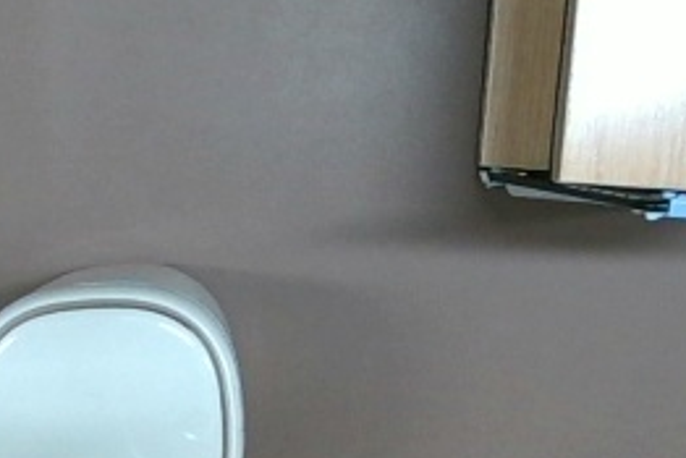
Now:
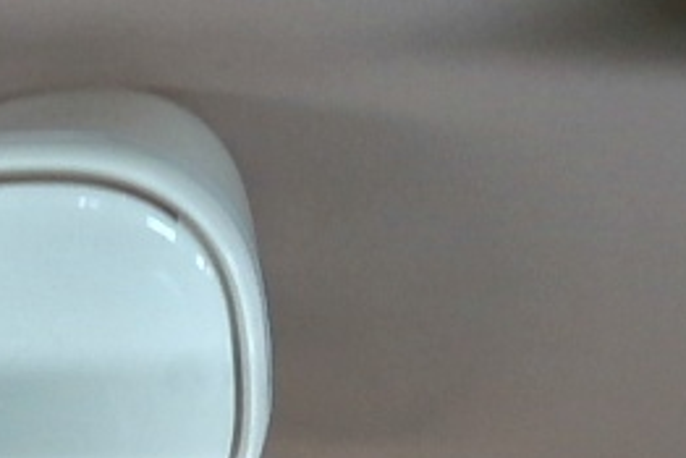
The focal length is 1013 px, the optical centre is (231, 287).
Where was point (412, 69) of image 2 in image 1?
[335, 252]
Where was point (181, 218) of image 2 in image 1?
[194, 330]
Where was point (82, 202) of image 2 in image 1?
[136, 319]
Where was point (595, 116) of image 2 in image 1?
[455, 281]
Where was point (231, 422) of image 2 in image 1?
[221, 454]
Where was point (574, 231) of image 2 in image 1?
[448, 357]
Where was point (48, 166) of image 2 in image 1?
[118, 301]
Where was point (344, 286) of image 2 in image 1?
[296, 396]
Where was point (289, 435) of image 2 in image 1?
out of view
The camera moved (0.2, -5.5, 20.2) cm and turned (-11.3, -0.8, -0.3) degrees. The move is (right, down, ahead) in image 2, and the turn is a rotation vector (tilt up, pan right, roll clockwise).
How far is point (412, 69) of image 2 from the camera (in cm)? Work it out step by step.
Match in image 1: (335, 252)
Lens distortion: small
Corrected for the turn = (335, 252) rotated by (11.3, 0.8, 0.3) degrees = (353, 48)
Parallax in x = 353 − 412 = -59 px
Pixels from centre = 353 − 231 = 122 px
Depth = (focal length × move right − pixels from centre × move ahead) ÷ parallax = (1013 × 0.2 − 122 × 20.2) ÷ (-59) = (202.6 − 2464.4) ÷ (-59) = -2261.8 ÷ (-59) = 38.3 cm
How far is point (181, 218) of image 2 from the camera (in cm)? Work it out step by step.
Match in image 1: (194, 330)
Lens distortion: small
Corrected for the turn = (194, 330) rotated by (11.3, 0.8, 0.3) degrees = (208, 129)
Parallax in y = 129 − 218 = -89 px
Pixels from centre = 129 − 287 = -158 px
Depth = (focal length × move down − pixels from centre × move ahead) ÷ parallax = (1013 × (-5.5) − (-158) × 20.2) ÷ (-89) = (-5571.5 − (-3191.6)) ÷ (-89) = -2379.9 ÷ (-89) = 26.7 cm
